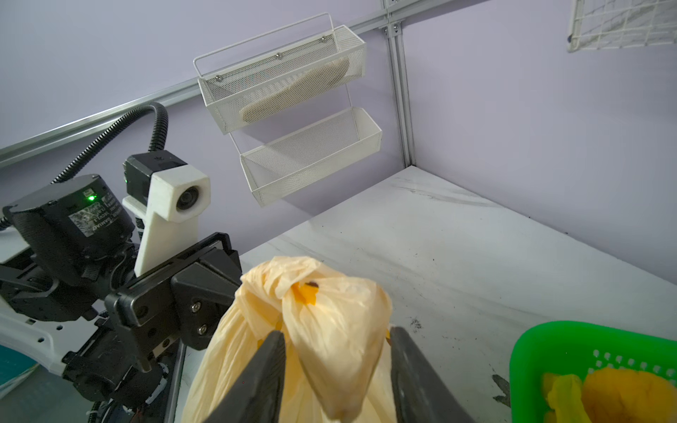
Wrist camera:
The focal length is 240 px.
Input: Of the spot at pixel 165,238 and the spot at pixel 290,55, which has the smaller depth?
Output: The spot at pixel 165,238
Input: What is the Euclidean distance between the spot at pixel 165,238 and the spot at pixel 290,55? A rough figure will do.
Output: 0.50 m
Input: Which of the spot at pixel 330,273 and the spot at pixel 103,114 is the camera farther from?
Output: The spot at pixel 103,114
